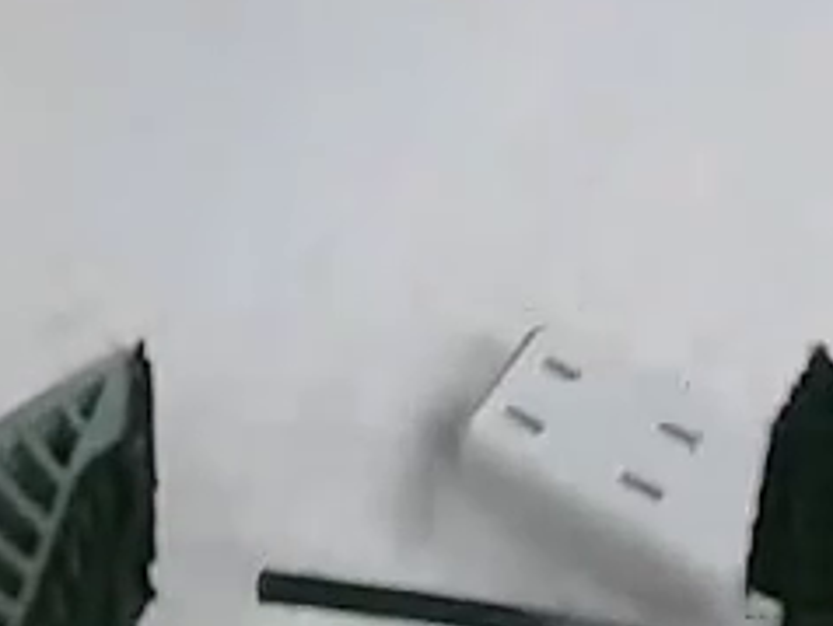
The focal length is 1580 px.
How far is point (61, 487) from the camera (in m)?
0.106
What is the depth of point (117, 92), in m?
0.340
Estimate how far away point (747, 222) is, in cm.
29.6
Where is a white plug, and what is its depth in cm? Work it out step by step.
Position in the image: (617, 463)
Edge pixels: (578, 557), (692, 390)
Size in the image = sqrt((692 - 578)^2 + (557 - 390)^2) = 202 px
Actual size ≈ 3.2 cm
Distance = focal length * actual size / size in the image = 1580 * 3.2 / 202 = 25.0 cm
